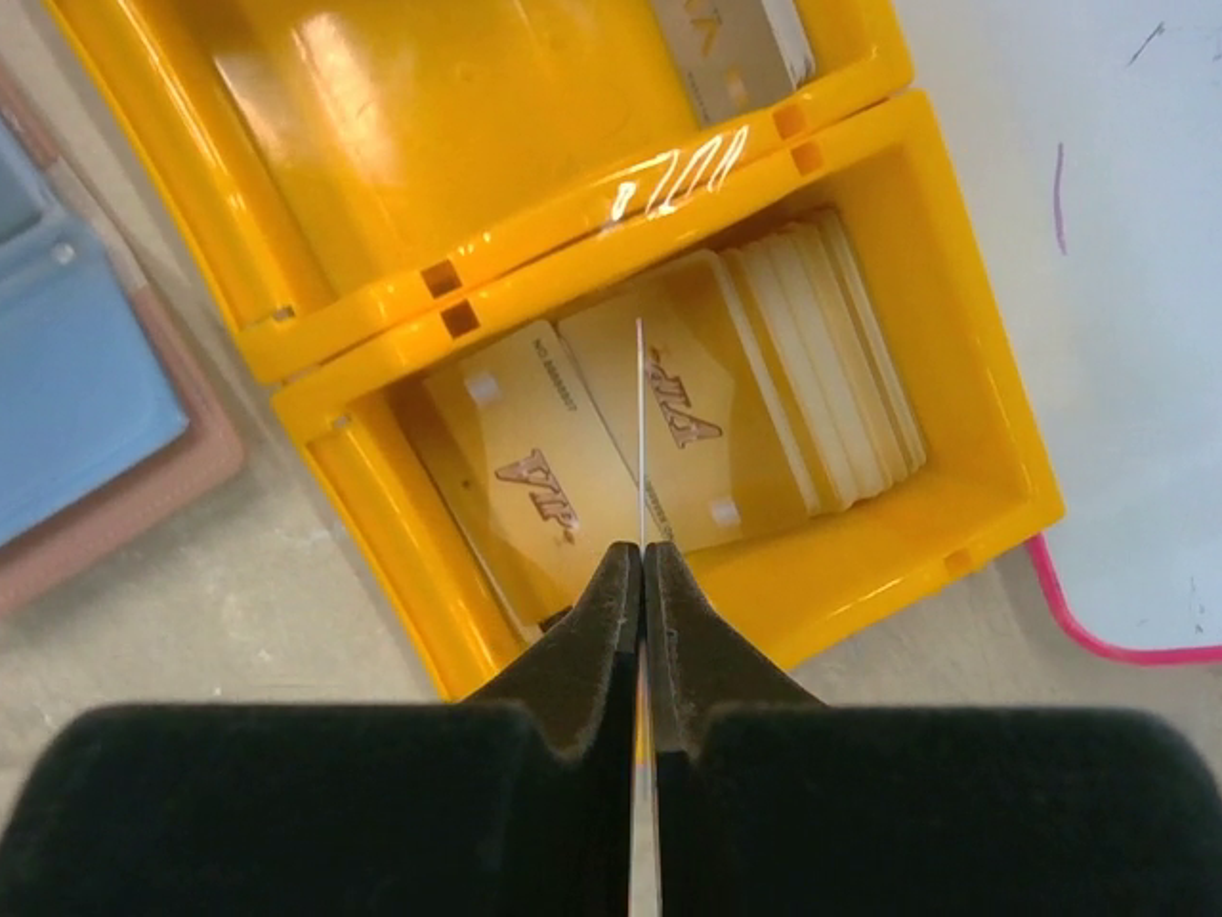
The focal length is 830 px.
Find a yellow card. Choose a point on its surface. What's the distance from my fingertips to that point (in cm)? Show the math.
Where the fingertips would meet: pixel (642, 557), depth ≈ 15.0 cm
Yellow card: pixel (734, 491), depth ≈ 26.3 cm
Forward = object depth − fingertip depth = 26.3 − 15.0 = 11.3 cm
Right of the fingertips ≈ 2.8 cm
Down from the fingertips ≈ -0.9 cm
Distance = √(forward² + right² + down²) = √(11.3² + 2.8² + (-0.9)²) = 11.7 cm
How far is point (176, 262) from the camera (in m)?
0.239
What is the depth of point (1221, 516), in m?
0.244
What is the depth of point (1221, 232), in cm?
21.7
